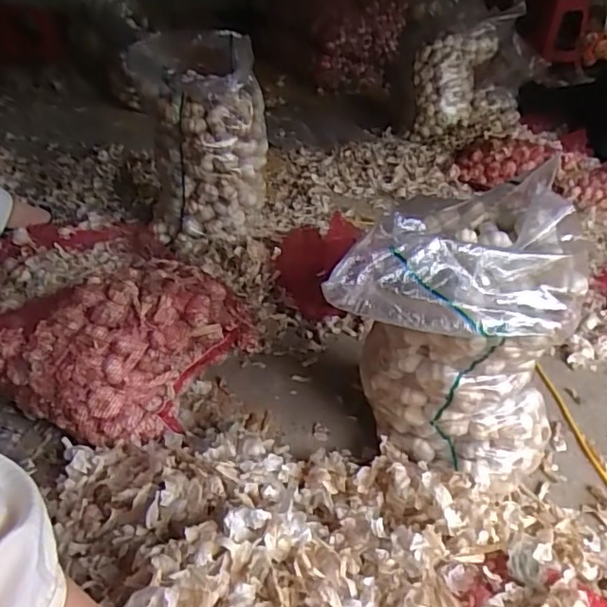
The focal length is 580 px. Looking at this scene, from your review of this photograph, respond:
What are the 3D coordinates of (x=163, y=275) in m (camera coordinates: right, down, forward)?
(-0.246, -0.049, 1.020)

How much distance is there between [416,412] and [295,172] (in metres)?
1.19

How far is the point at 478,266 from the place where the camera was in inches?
28.45

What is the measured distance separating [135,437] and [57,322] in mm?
226

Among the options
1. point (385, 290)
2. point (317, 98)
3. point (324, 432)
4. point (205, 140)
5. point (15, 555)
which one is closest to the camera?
point (15, 555)

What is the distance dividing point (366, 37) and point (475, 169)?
2.868 ft

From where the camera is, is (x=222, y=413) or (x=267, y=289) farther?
(x=267, y=289)

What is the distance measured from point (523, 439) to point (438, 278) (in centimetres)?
37.7

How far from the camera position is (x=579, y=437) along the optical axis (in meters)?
1.15

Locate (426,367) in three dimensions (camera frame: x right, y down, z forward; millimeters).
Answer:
(177, 93, 839)

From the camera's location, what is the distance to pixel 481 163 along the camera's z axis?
198.9 cm

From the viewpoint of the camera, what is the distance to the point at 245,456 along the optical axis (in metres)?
0.94

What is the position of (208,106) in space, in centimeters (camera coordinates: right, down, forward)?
(-20.7, -42.8, 126.2)

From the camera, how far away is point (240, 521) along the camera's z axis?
2.516 ft

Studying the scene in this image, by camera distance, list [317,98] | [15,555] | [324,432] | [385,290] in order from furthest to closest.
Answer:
1. [317,98]
2. [324,432]
3. [385,290]
4. [15,555]

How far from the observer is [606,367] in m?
1.32

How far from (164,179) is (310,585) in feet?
3.22

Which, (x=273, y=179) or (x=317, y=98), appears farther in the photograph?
(x=317, y=98)

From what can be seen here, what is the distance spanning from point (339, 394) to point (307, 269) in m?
0.36

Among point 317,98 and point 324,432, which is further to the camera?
point 317,98

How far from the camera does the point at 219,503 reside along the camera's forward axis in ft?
2.79

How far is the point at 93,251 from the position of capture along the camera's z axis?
1342mm

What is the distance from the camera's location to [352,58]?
252.8 centimetres
